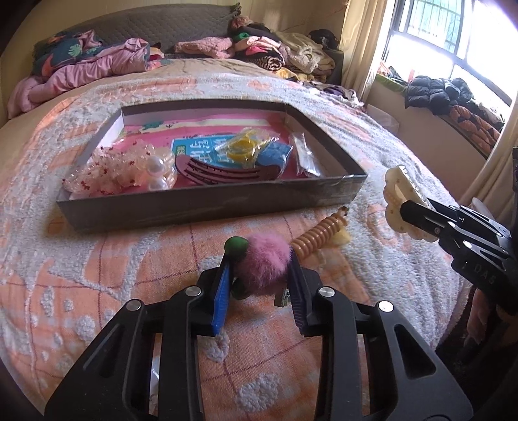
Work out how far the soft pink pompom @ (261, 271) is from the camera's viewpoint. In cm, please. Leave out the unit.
9.4

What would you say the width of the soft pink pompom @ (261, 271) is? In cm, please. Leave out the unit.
2.2

